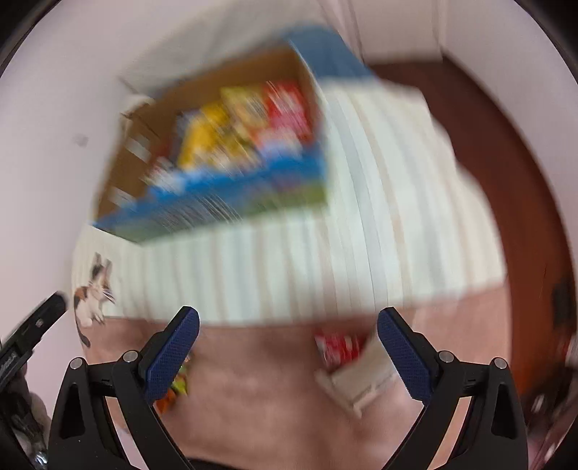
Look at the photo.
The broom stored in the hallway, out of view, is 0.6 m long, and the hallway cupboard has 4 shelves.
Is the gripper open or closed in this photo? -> The gripper is open.
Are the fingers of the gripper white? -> No, they are black.
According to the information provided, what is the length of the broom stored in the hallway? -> The broom stored in the hallway is 0.6 m long.
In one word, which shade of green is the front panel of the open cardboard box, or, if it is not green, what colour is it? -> Blue
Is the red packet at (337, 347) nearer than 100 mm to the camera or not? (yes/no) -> no
